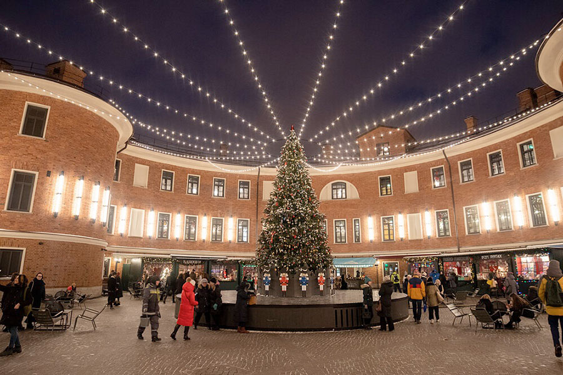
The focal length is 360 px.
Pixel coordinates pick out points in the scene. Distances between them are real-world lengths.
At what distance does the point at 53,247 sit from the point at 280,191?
10169mm

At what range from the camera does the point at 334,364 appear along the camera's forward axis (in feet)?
20.7

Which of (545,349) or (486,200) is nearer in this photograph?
(545,349)

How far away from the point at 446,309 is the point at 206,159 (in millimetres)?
18300

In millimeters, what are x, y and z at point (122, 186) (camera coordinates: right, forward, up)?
(-10298, 23266, 61)

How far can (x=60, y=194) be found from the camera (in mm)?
16016

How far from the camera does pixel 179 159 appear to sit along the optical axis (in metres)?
25.8

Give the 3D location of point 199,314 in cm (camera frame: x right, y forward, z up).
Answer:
(-233, 1014, -360)

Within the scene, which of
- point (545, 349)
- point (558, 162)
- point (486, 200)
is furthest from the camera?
point (486, 200)

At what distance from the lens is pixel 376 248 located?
25.7 m

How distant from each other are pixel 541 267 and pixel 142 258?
21.0m

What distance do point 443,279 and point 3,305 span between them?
19.3 m

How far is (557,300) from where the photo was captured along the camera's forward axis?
6.38m

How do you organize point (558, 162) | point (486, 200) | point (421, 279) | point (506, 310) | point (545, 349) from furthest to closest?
point (486, 200) > point (558, 162) > point (421, 279) > point (506, 310) > point (545, 349)

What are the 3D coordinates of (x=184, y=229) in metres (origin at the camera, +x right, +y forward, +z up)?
(-6.82, 25.28, -2.94)

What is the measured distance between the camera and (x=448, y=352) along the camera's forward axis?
7.07 m

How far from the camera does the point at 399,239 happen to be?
82.1 ft

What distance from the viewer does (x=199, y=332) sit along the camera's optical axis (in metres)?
9.48

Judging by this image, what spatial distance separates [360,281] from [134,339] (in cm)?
1858

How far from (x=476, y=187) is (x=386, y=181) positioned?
6.02 metres

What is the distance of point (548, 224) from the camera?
727 inches

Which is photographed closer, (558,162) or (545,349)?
(545,349)

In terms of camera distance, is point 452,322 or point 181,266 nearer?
point 452,322
